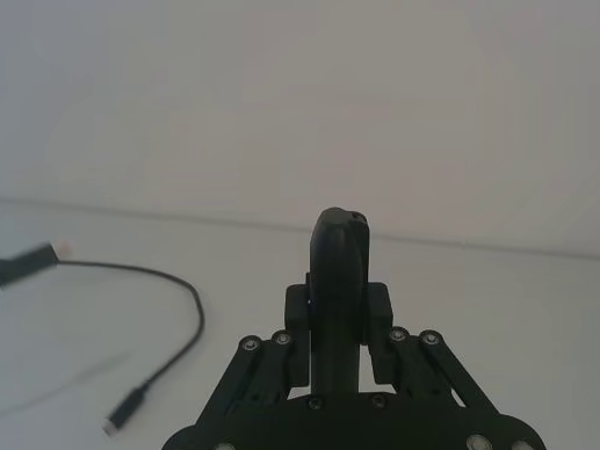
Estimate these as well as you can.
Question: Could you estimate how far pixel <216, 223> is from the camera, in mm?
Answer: It's roughly 559 mm from the lens.

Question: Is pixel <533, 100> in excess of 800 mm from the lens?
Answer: no

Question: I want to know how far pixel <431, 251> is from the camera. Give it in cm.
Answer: Maybe 47.9 cm.

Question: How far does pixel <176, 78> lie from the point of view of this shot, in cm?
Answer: Close to 52.8 cm.

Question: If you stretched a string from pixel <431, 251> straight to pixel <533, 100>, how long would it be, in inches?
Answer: 7.1 in

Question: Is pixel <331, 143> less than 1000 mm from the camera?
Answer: yes

